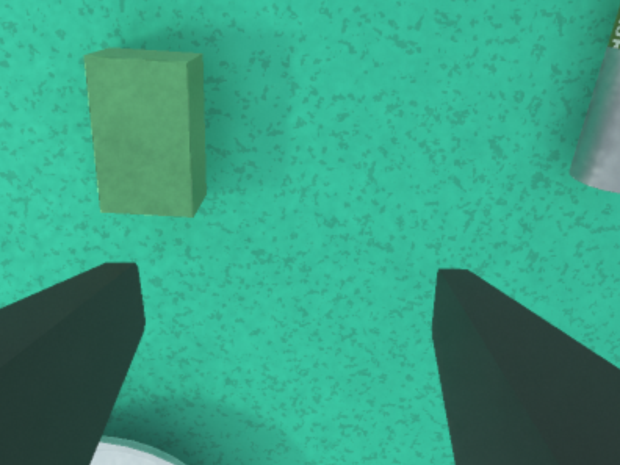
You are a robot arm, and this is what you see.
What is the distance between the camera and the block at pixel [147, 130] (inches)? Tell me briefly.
The camera is 5.8 inches from the block at pixel [147, 130].
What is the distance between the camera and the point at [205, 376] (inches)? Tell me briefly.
The camera is 8.4 inches from the point at [205, 376].
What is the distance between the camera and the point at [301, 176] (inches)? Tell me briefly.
The camera is 6.8 inches from the point at [301, 176].
